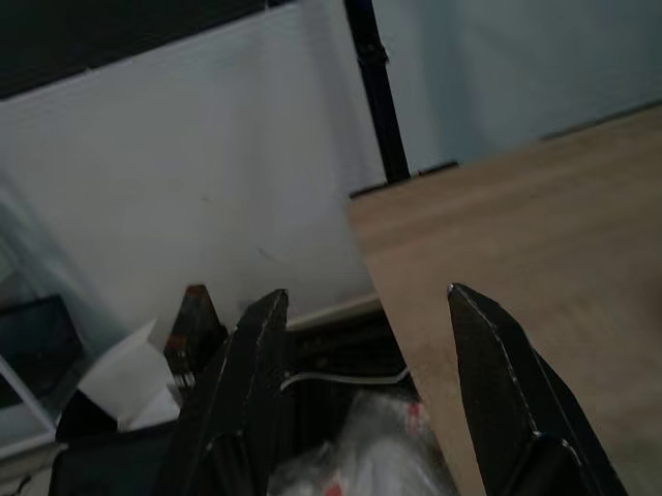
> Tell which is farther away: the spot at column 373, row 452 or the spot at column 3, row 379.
spot at column 3, row 379
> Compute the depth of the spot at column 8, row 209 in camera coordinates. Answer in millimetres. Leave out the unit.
1068
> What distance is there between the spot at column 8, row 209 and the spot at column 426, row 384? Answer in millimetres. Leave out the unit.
1200
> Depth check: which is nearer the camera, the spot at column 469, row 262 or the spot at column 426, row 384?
spot at column 426, row 384
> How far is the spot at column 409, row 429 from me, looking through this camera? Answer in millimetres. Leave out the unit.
884
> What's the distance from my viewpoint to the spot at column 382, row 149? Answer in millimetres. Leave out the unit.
940
